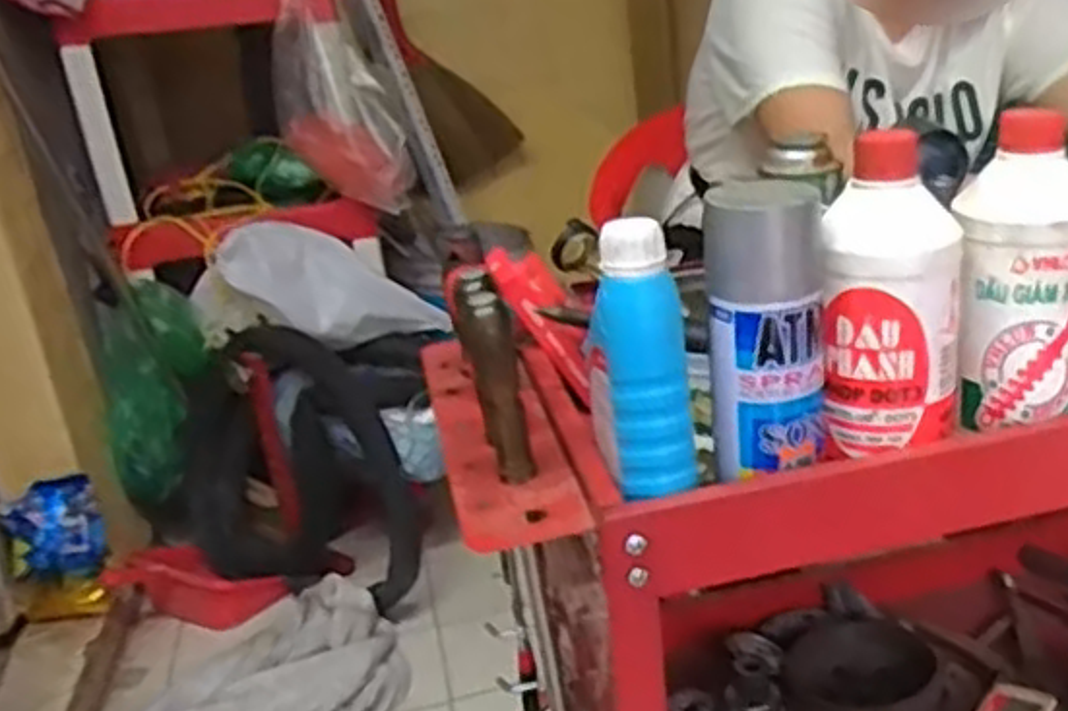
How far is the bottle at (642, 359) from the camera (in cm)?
60.9
